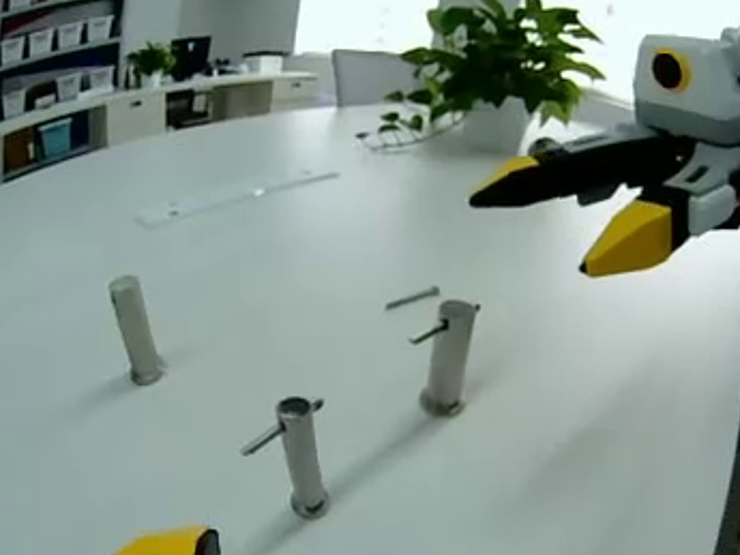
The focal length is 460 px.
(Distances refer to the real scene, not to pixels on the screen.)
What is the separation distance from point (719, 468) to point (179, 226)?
542 mm

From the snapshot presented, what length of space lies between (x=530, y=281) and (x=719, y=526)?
27.2cm

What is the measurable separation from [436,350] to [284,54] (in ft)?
13.65

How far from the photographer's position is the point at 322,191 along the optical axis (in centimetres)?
58.8

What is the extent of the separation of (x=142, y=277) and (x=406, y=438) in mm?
285

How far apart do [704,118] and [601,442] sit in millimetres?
200

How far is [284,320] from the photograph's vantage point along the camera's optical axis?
32.6cm

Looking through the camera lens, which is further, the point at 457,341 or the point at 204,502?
the point at 457,341

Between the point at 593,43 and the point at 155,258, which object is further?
the point at 593,43

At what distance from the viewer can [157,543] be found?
8.6cm

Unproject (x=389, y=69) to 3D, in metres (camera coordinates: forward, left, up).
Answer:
(1.502, -0.036, 0.743)

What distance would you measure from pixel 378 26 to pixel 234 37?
2.43 meters

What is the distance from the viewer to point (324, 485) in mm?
203

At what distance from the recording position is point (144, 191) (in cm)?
59.7

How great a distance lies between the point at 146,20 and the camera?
4144mm

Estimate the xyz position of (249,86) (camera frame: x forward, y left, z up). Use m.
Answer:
(3.234, 0.986, 1.480)

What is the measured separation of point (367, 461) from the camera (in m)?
0.22

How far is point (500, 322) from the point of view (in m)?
0.33

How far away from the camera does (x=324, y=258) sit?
417 millimetres

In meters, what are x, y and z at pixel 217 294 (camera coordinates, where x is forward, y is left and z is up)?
(0.355, 0.125, -0.011)

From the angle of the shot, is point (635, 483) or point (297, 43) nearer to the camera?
point (635, 483)

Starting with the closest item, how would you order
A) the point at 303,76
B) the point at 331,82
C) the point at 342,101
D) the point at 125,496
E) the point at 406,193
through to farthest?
the point at 125,496 → the point at 406,193 → the point at 342,101 → the point at 303,76 → the point at 331,82

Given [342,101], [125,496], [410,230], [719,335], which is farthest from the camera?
[342,101]
